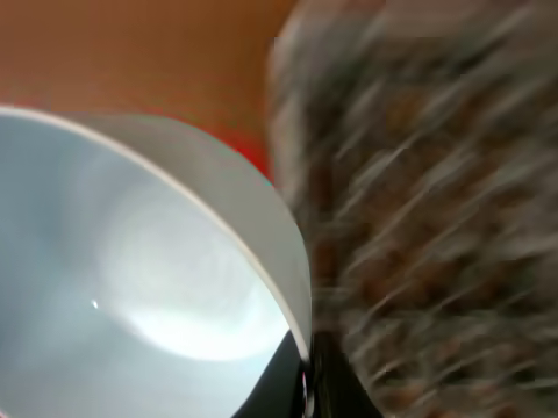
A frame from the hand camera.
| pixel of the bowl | (115,267) |
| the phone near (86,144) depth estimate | Not found |
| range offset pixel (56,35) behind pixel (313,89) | 10.1 cm |
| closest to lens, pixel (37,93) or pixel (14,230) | Pixel (14,230) |
